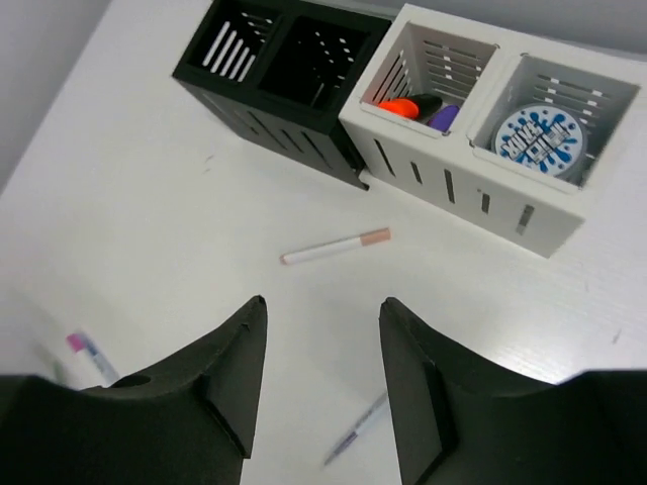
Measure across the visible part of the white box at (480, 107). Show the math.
Physical size ≈ 18.6 cm
Edges: (373, 57), (614, 170)
Size in pixels = √((614 − 373)² + (170 − 57)²) = 266 px
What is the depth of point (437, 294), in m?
0.381
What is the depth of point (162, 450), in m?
0.056
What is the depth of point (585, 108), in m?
0.281
